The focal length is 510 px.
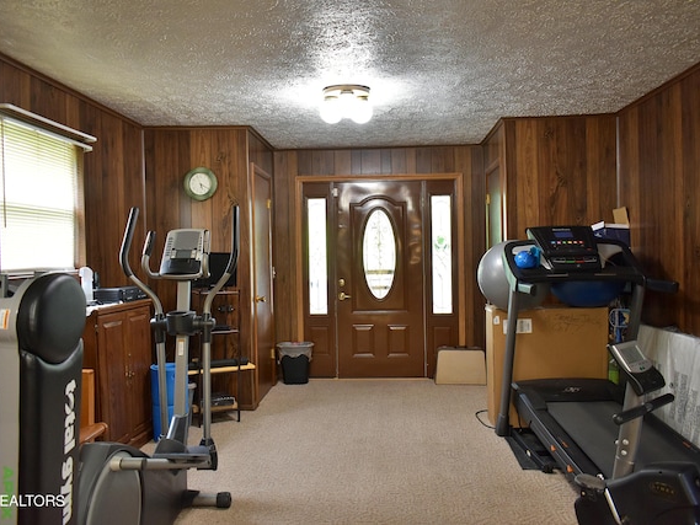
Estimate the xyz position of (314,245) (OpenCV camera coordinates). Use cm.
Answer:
(-39, -19, 561)

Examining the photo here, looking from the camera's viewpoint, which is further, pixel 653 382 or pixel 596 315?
pixel 596 315

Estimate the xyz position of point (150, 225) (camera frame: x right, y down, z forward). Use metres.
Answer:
(-1.73, -0.32, 4.45)

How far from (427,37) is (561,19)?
64 cm

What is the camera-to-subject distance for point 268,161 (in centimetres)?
535

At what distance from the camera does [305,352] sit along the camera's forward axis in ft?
17.7

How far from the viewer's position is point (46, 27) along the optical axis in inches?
95.3

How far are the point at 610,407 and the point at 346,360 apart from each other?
2786mm

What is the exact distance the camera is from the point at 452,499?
281 centimetres

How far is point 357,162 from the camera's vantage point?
18.1ft

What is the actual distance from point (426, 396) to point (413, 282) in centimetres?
126

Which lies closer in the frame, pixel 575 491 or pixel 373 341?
pixel 575 491

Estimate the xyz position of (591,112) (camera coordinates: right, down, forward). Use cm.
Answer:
(199, -124, 426)

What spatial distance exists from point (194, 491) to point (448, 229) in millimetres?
3680

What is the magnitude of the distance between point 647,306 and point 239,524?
3.24 m

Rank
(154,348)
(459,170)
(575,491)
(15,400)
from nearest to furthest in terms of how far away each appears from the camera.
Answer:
(15,400), (575,491), (154,348), (459,170)

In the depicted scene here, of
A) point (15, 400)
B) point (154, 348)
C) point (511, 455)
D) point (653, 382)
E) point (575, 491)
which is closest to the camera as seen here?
point (15, 400)

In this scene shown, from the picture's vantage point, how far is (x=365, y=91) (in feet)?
11.3

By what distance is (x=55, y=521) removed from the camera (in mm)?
1362

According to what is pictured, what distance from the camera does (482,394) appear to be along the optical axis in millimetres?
4852

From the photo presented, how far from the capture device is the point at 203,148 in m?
4.45

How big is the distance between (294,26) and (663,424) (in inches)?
122

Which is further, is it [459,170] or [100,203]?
[459,170]
